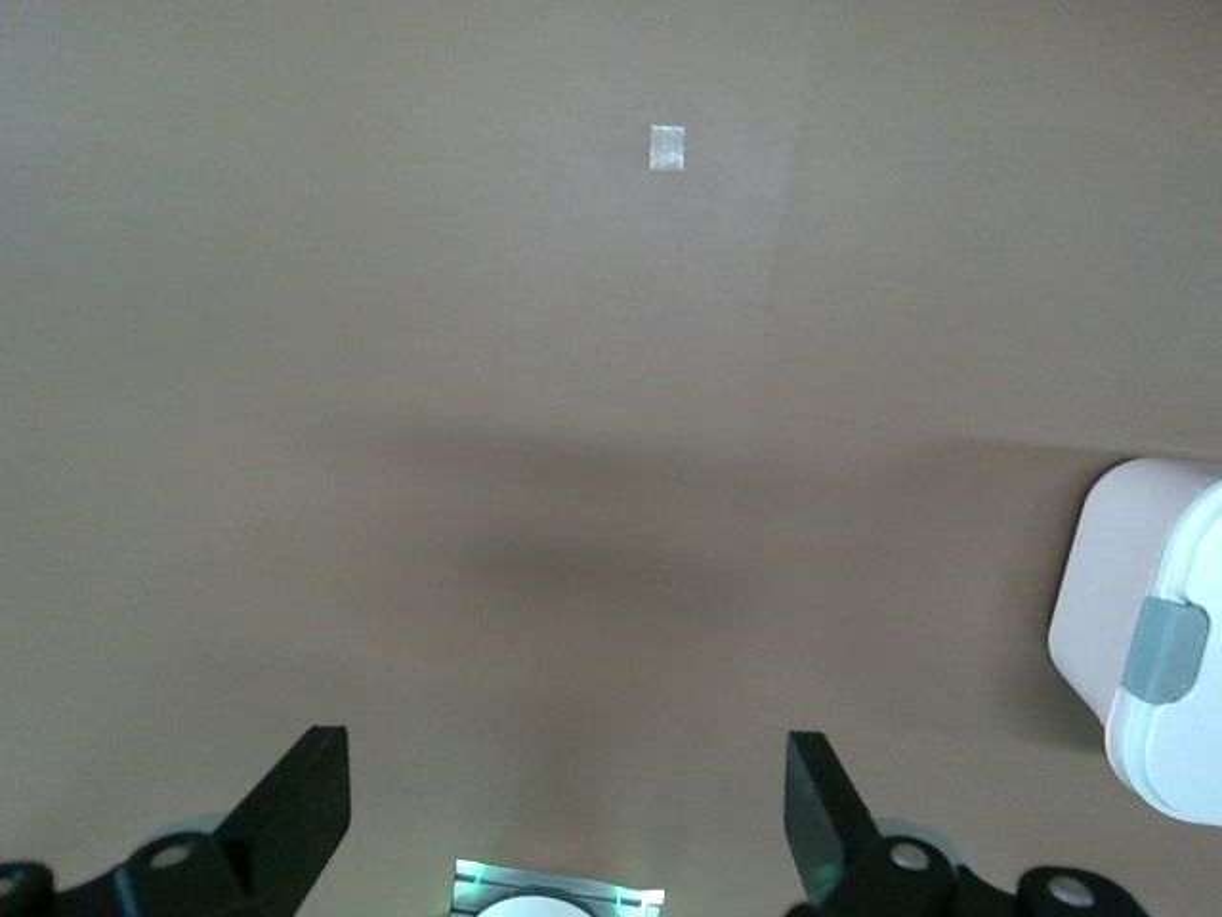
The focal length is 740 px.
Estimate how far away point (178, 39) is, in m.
0.514
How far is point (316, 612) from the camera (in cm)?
62.4
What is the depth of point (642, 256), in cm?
54.2
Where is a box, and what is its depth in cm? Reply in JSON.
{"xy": [1150, 640], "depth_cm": 44.7}
